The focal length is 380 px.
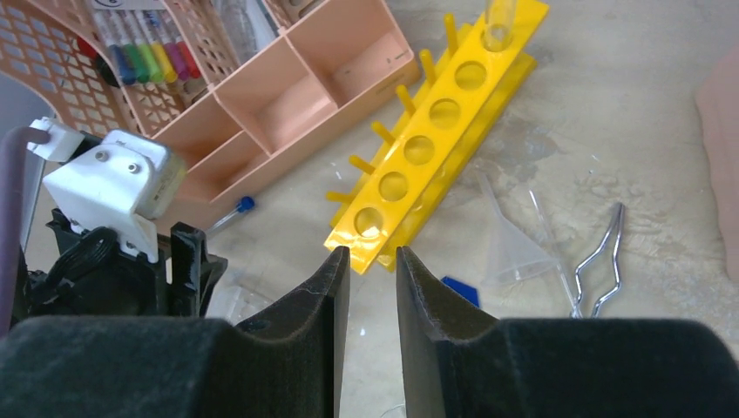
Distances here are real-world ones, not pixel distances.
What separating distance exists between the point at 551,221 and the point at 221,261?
0.292 meters

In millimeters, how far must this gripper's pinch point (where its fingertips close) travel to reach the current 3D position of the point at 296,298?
60

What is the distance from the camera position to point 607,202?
0.317m

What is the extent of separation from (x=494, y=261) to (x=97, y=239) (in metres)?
0.297

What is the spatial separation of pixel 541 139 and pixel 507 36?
0.362 ft

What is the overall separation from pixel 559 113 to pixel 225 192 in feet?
1.050

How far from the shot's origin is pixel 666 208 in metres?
0.305

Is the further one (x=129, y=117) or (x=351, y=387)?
(x=129, y=117)

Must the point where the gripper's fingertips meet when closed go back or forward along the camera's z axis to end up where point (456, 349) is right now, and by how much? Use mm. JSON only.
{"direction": "back", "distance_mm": 105}

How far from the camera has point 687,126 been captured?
1.001 feet

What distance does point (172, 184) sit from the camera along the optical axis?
0.729 ft

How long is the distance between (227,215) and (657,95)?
0.425m

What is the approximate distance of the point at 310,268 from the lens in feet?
1.266

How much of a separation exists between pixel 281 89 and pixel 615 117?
304mm

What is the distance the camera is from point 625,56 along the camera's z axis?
322mm

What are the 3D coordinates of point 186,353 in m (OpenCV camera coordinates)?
(-0.016, 0.012, 0.033)

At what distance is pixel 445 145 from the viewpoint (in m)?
0.267

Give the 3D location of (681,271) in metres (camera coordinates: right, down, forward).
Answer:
(0.244, 0.045, 0.298)

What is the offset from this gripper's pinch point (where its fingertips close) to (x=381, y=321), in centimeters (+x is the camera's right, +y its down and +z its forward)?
(0.6, 8.7, 21.2)

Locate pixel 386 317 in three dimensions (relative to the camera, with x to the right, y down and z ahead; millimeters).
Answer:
(9, 97, 361)

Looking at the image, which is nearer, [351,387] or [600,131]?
[600,131]

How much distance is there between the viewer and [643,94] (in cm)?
31.6

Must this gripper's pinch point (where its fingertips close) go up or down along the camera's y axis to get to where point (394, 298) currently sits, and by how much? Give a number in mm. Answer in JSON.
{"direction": "down", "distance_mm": 64}

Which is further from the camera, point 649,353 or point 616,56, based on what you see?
point 616,56

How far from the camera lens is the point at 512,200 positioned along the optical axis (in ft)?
1.109

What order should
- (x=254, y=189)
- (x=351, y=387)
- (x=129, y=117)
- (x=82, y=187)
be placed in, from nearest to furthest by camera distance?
(x=82, y=187) → (x=351, y=387) → (x=254, y=189) → (x=129, y=117)

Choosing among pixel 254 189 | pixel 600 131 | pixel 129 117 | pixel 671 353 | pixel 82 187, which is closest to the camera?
pixel 671 353
